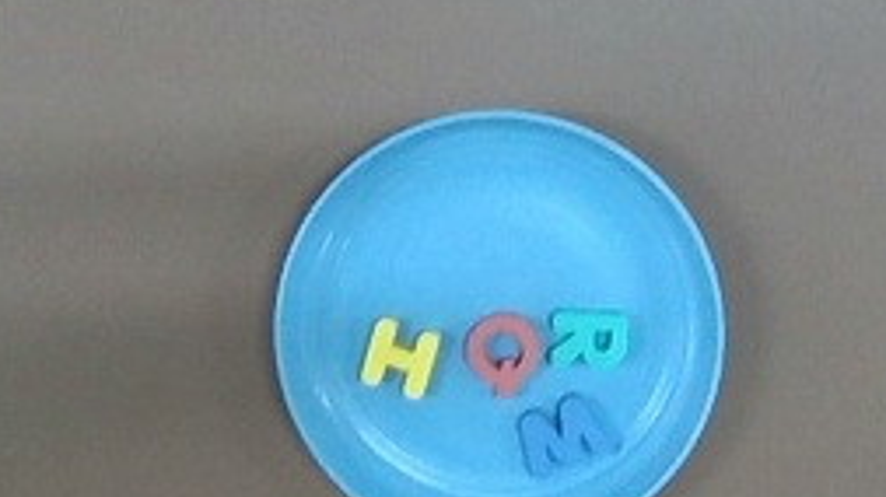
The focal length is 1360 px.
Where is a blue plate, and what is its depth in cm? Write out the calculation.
Pixel: (499, 299)
Edges: (274, 332), (723, 332)
Size in the image = 723 - 274 = 449 px
Real size ≈ 19.7 cm
Distance = focal length · real size / size in the image = 1360 · 19.7 / 449 = 59.7 cm
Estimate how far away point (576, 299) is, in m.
0.610
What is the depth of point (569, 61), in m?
0.608
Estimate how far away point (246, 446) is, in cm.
62.6
